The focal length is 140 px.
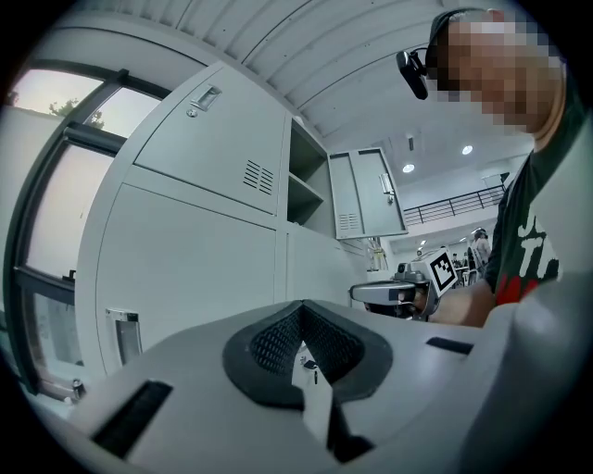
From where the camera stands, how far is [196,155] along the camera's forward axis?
0.182 meters

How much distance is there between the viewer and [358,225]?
49.5cm

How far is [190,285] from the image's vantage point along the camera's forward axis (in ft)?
0.492

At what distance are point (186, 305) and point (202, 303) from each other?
2.1 cm

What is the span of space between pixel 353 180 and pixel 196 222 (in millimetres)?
579

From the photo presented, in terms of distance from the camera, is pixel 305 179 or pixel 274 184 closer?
pixel 274 184

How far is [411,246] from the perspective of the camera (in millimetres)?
6363

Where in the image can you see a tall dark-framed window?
[56,186]

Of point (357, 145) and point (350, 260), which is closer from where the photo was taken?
point (350, 260)

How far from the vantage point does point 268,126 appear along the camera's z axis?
1.072 ft

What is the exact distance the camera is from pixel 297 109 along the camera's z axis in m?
1.242

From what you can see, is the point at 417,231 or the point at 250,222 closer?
the point at 250,222

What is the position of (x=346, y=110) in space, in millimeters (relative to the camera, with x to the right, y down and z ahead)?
(537, -1403, 1218)

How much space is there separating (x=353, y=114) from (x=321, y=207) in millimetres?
1524

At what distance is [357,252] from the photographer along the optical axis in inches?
24.77

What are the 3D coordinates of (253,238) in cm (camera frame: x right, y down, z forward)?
(-7.9, 0.6, 24.1)

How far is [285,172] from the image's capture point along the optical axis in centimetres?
34.4

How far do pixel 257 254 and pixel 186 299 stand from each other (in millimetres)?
130
